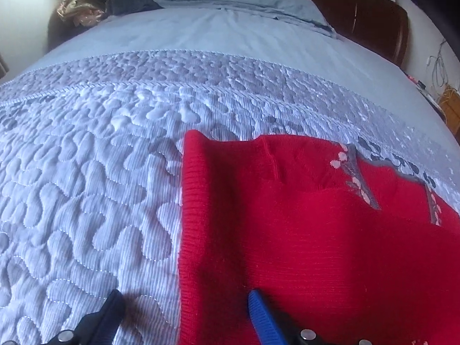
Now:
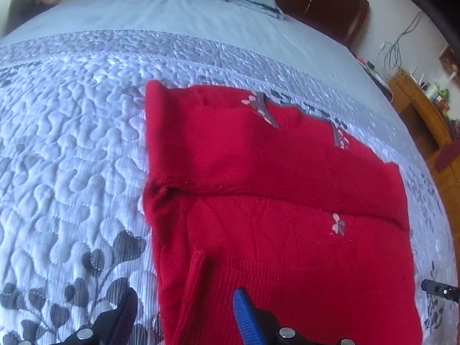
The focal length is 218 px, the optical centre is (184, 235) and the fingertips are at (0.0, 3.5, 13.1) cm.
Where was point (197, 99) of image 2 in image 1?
[268, 164]
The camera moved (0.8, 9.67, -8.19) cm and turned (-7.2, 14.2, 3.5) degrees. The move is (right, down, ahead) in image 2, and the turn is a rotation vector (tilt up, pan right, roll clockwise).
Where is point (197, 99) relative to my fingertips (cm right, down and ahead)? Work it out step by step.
Match in image 1: (268, 164)
Lens distortion: too large to triangulate
Depth: about 23.9 cm
Right of the camera: about 1.6 cm
Down from the camera: about -17.4 cm
Offset = (right, down, depth) - fingertips = (1.6, -17.4, 23.9) - (0.0, 3.5, 13.1) = (1.6, -20.9, 10.8) cm
If I closed now, would that point be between the fingertips? no
